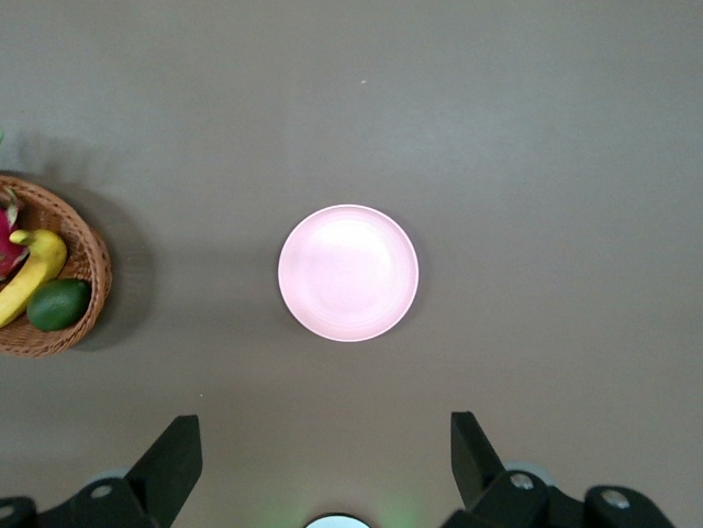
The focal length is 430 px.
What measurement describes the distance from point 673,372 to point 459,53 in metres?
0.564

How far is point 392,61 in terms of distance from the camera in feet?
1.866

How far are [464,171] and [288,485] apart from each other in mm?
565

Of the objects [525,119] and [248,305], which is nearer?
[525,119]

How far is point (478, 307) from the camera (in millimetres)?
626

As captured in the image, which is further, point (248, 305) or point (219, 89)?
point (248, 305)

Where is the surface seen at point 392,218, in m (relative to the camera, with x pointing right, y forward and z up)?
(0.055, 0.607, 0.067)

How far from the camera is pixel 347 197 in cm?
60.4

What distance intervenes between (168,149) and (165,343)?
0.959 feet

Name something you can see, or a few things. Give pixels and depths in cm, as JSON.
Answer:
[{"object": "bare pink plate", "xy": [348, 272], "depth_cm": 61.7}]

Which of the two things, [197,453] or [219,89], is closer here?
[197,453]

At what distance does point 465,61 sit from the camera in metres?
0.566

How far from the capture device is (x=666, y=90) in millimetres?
564

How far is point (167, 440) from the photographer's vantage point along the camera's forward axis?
0.424ft

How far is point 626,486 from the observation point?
0.671 meters

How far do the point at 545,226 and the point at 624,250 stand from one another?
0.395ft

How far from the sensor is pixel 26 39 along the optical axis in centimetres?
57.9

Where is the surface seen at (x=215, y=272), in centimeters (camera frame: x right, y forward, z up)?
(-20.5, 63.1, -1.0)
